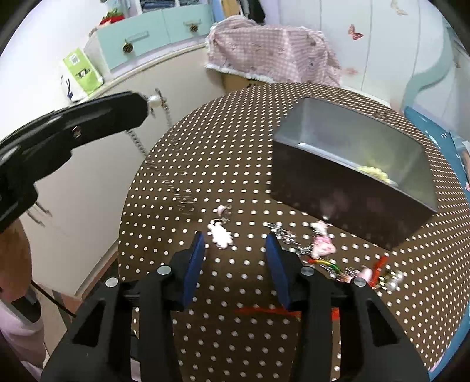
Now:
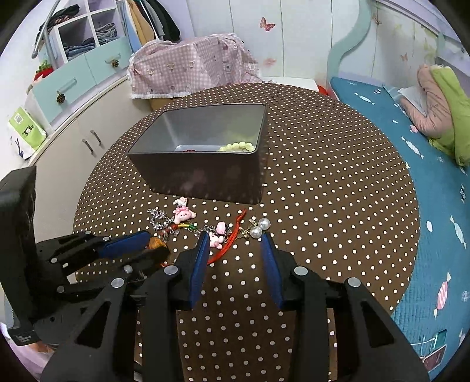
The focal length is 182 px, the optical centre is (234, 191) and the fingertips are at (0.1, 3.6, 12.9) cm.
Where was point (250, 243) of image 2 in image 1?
[383, 296]
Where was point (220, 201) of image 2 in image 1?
[359, 237]
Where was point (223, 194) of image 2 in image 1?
[362, 229]
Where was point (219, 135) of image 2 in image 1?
[349, 149]
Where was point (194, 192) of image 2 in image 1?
[332, 217]
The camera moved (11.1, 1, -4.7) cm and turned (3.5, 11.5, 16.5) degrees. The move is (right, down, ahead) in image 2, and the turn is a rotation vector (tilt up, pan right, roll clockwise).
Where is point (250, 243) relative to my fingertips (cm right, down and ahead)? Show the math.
Same point in image 1: (383, 296)
Lens distortion: too large to triangulate
Estimated depth ≈ 16.4 cm
Right of the camera = (x - centre x) * depth / focal length = (250 - 234) * 16.4 / 182 = 1.4 cm
Down from the camera = (y - centre y) * depth / focal length = (243 - 191) * 16.4 / 182 = 4.7 cm
From the fingertips = (right, down, depth) - fingertips = (1.4, 4.7, 16.4) - (0.1, 3.6, 12.9) = (1.3, 1.1, 3.5) cm
Is that point where the fingertips would close? no
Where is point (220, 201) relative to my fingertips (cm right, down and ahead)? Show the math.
Same point in image 1: (359, 237)
Lens distortion: too large to triangulate
Estimated depth ≈ 20.0 cm
Right of the camera = (x - centre x) * depth / focal length = (220 - 234) * 20.0 / 182 = -1.5 cm
Down from the camera = (y - centre y) * depth / focal length = (201 - 191) * 20.0 / 182 = 1.1 cm
From the fingertips = (right, down, depth) - fingertips = (-1.5, 1.1, 20.0) - (0.1, 3.6, 12.9) = (-1.6, -2.5, 7.1) cm
Is that point where the fingertips would close? no
